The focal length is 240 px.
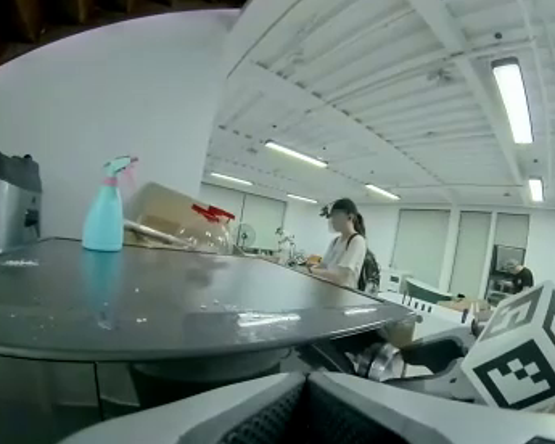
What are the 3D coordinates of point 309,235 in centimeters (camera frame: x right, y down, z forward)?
(69.3, 29.2, 524.2)

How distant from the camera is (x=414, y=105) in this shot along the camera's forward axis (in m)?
2.389

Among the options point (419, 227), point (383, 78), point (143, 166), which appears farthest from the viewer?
point (419, 227)

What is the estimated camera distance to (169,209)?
139.3 centimetres

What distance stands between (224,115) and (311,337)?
393.2cm

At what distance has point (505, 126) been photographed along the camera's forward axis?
1847 mm

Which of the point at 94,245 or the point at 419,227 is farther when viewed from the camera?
the point at 419,227

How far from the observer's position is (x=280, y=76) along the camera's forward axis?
249.4cm

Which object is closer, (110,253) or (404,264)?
(110,253)

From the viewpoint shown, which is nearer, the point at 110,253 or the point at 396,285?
the point at 110,253

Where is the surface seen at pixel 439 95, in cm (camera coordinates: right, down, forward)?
(160.7, -135.0, 207.3)

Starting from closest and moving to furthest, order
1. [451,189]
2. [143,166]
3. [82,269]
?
1. [82,269]
2. [143,166]
3. [451,189]

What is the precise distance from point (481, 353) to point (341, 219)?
1660mm

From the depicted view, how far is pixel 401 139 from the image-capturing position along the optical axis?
3.249 metres

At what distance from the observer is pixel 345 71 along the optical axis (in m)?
2.209

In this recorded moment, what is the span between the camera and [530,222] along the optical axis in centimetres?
326.9

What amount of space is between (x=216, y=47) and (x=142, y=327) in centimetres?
205.6

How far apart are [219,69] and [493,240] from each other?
5.191 meters

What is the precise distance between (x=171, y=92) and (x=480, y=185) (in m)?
5.022

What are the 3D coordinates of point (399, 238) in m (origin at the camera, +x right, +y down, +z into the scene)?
(2.547, 0.313, 4.694)

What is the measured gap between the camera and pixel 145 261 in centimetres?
41.7

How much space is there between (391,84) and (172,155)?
2.124 meters

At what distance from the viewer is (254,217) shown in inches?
222.79
